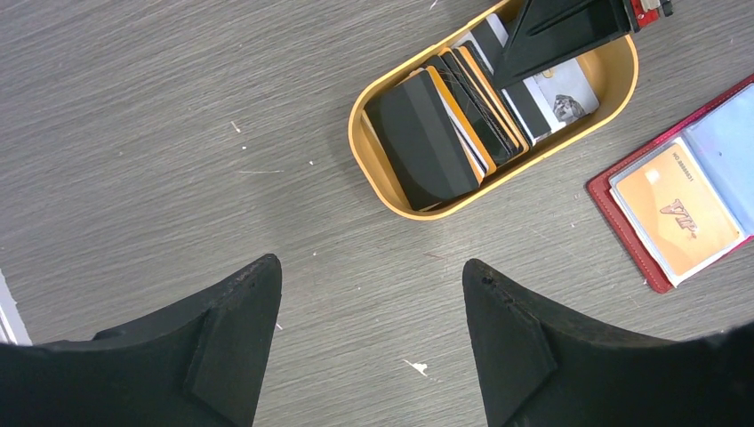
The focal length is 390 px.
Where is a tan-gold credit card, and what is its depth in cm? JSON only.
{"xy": [669, 197], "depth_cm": 28.1}
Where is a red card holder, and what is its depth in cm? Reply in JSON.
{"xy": [597, 187], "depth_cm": 28.9}
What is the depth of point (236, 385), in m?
0.10
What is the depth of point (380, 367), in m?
0.32
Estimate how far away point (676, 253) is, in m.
0.28
